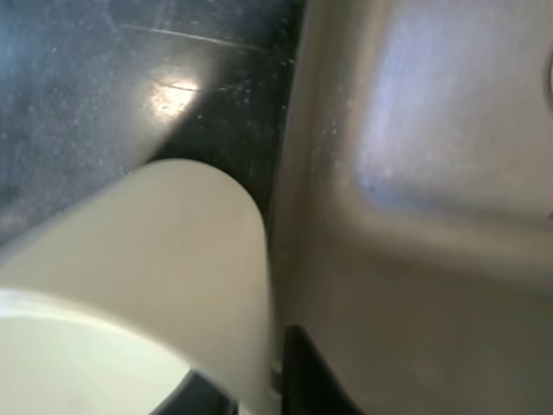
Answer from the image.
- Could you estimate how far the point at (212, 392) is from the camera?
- 65 mm.
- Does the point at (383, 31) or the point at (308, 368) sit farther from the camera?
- The point at (383, 31).
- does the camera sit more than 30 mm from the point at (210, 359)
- Yes.
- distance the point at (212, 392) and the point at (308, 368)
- 20 mm.
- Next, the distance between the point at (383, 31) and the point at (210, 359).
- 103 mm.
